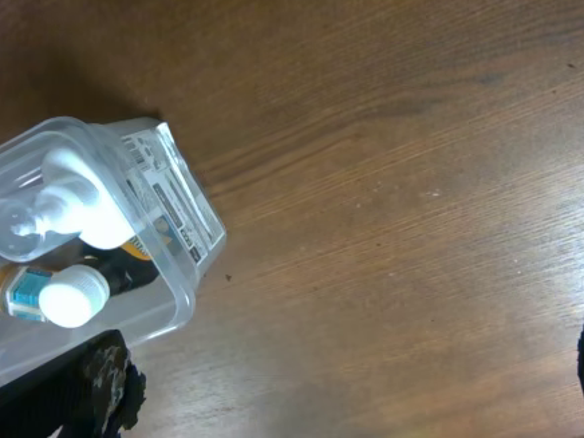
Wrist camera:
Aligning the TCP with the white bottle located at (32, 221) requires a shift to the left.
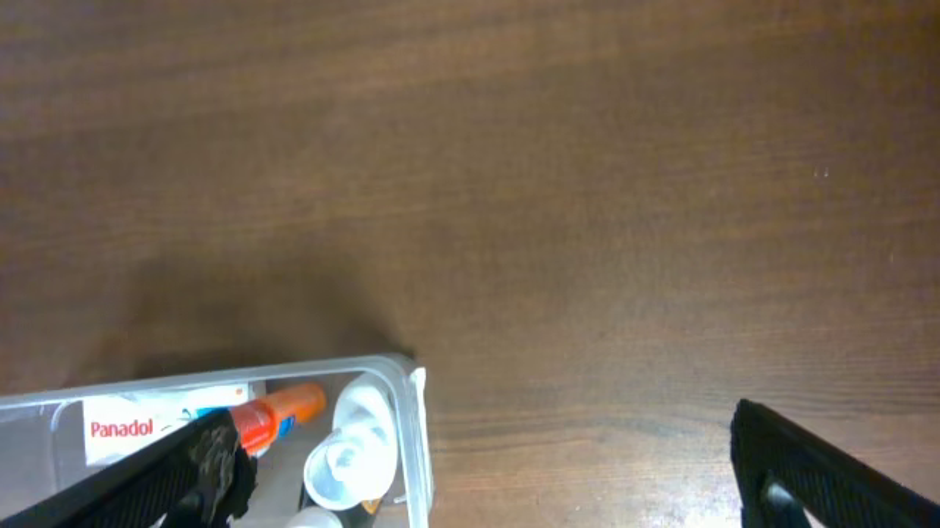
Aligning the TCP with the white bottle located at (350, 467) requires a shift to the left.
